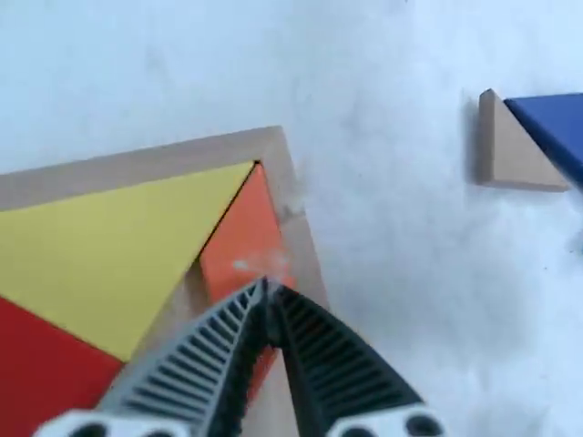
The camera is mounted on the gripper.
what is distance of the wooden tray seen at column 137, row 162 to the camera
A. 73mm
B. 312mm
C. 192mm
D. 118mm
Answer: D
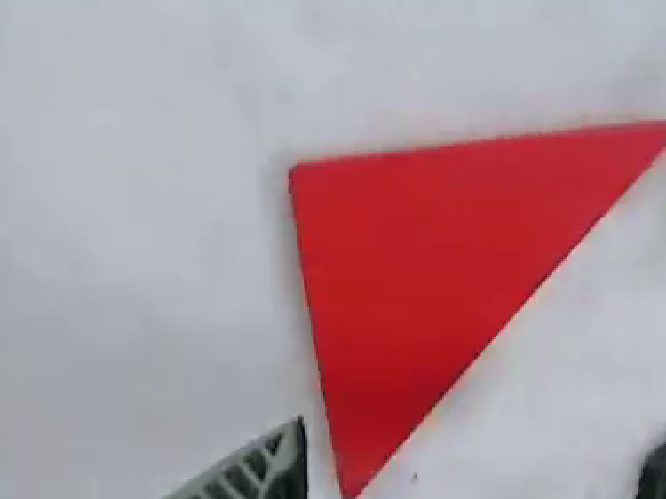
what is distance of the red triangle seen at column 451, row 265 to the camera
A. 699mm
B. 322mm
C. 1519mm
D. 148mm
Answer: D
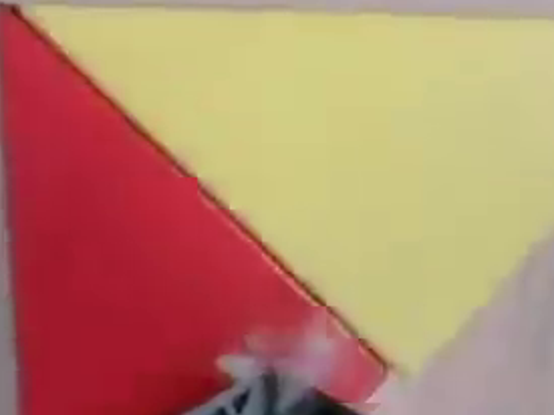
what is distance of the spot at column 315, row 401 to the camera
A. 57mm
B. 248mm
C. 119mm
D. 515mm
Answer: C
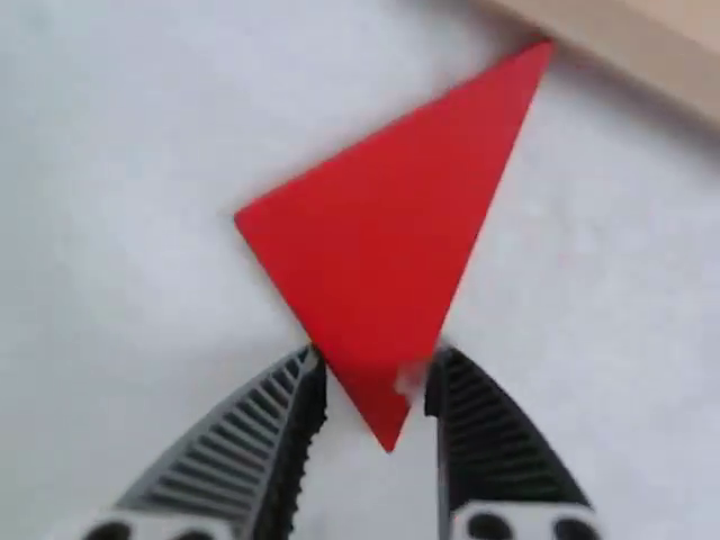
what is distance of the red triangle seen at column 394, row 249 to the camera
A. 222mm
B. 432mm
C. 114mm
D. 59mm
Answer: C
